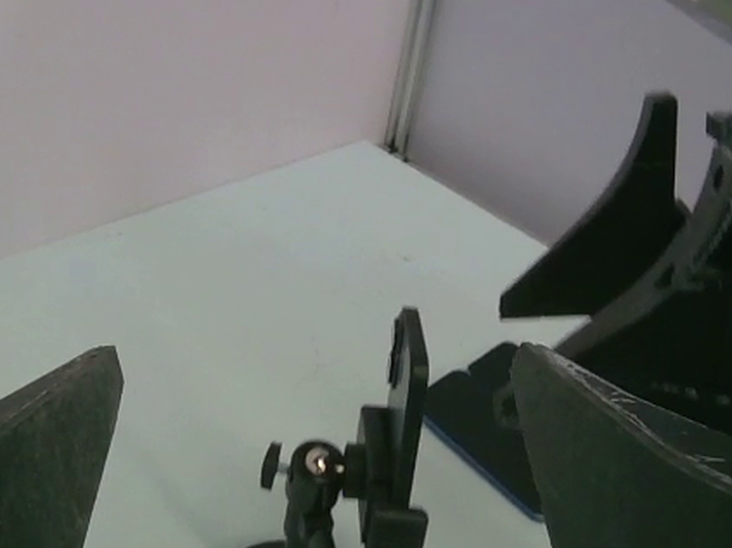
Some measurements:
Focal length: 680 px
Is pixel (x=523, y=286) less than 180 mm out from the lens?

No.

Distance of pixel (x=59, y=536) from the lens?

About 111 mm.

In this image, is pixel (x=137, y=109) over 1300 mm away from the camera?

No.

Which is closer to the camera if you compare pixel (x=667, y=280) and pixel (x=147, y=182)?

Pixel (x=667, y=280).

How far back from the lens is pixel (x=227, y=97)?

About 760 mm.

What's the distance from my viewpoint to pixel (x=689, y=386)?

About 230 mm.

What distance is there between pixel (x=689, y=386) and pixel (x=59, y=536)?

About 198 mm.

